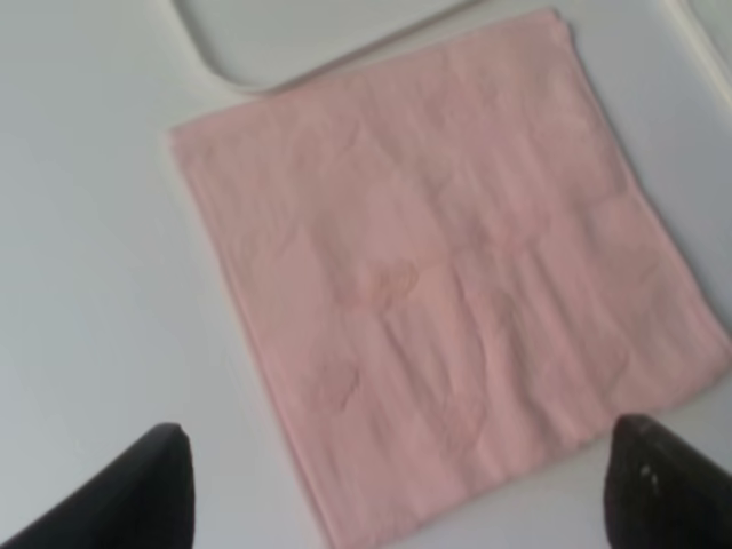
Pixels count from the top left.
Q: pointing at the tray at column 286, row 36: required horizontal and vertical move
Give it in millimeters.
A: Slide 52 mm left and 46 mm up.
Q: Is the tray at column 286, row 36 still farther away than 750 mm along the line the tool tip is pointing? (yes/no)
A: no
